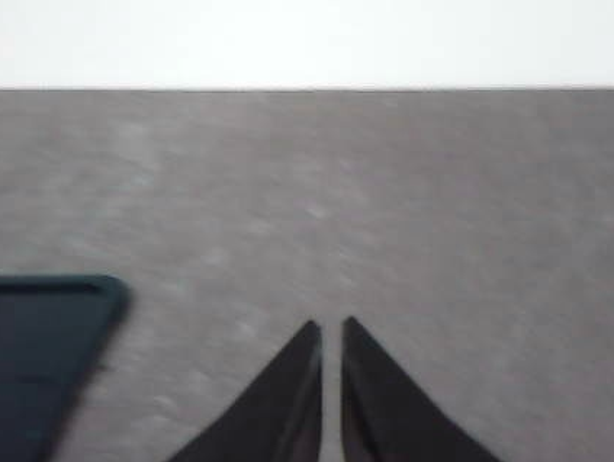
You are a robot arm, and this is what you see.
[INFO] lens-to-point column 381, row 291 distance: 40.4 cm
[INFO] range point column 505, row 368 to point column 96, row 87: 58.7 cm
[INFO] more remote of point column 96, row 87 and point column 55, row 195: Point column 96, row 87
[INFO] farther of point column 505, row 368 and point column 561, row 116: Point column 561, row 116
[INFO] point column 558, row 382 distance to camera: 33.5 cm
